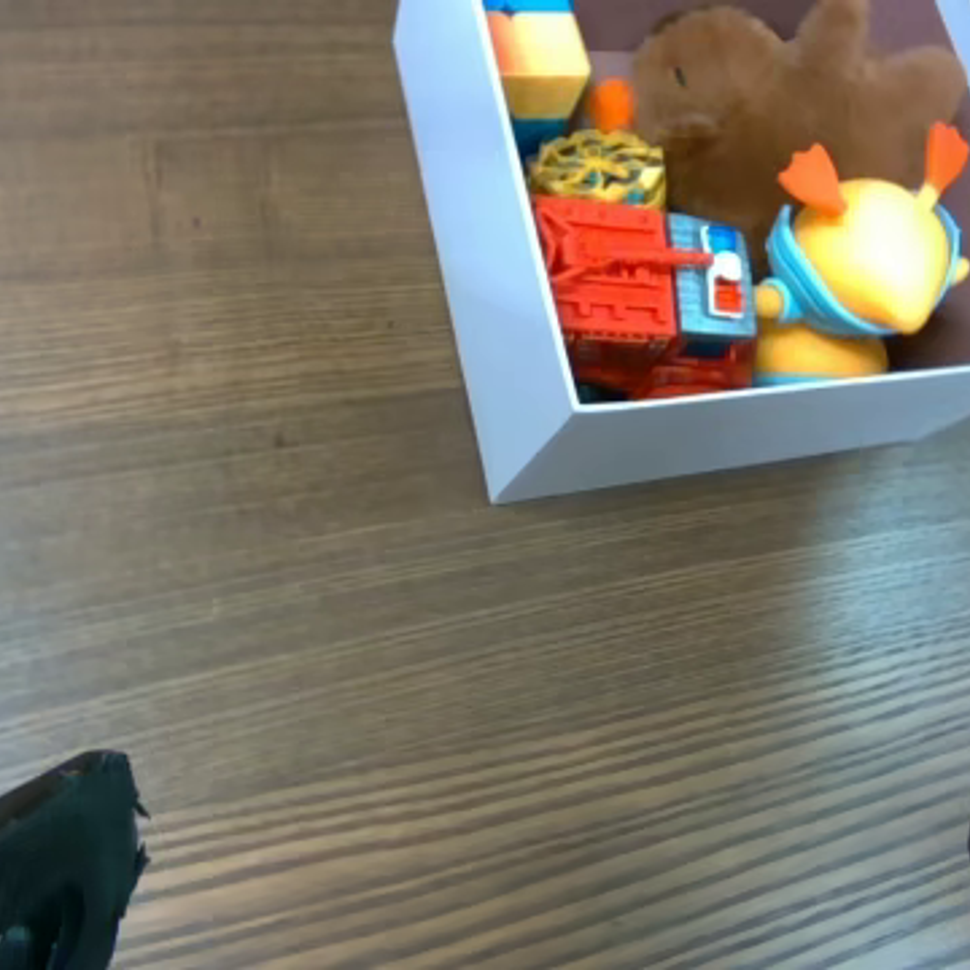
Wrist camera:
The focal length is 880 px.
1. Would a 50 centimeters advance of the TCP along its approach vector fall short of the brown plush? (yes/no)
no
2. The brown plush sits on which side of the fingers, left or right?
right
